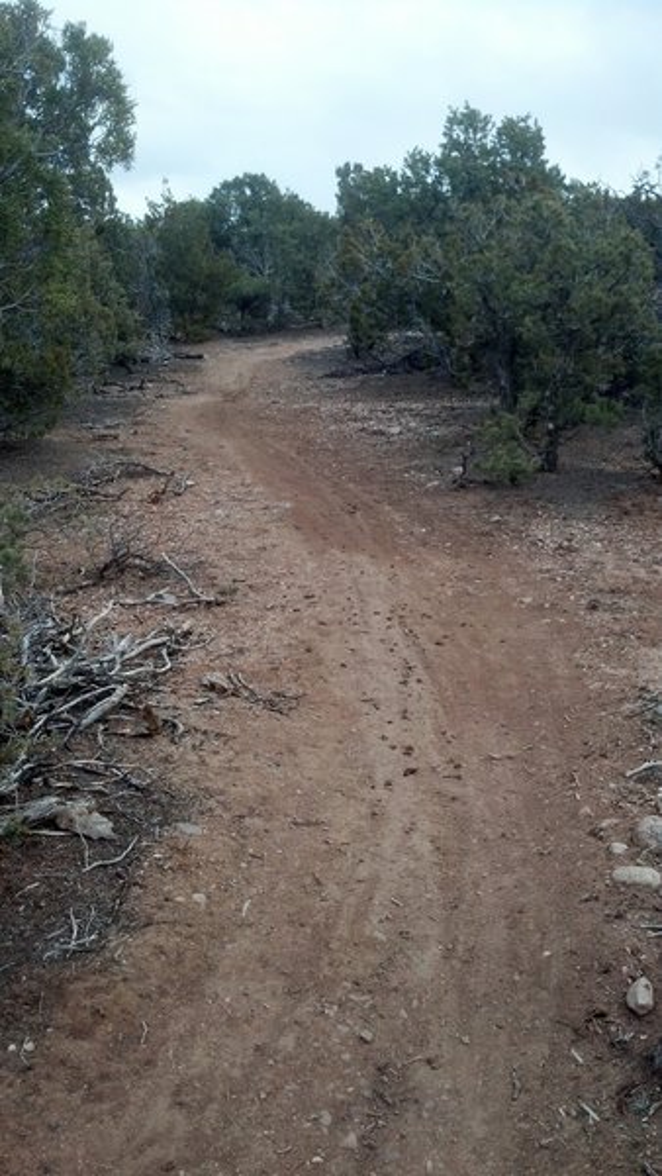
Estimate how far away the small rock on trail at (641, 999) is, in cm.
440.2
